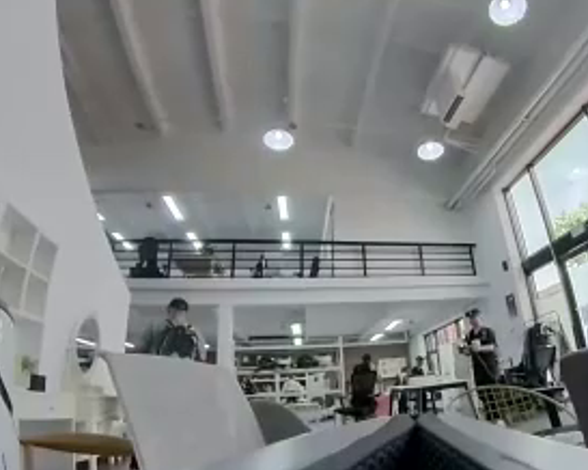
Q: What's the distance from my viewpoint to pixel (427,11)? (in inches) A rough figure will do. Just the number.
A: 142
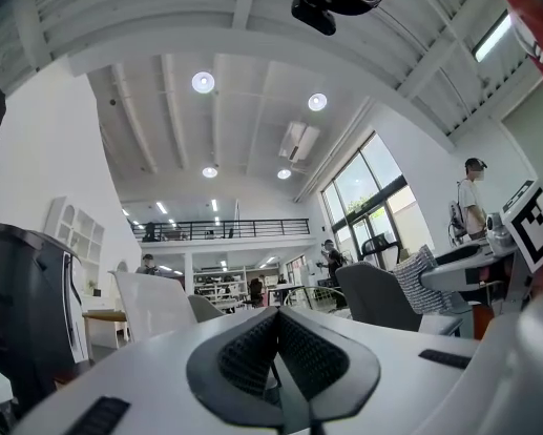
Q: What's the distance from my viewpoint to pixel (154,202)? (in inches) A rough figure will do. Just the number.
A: 196
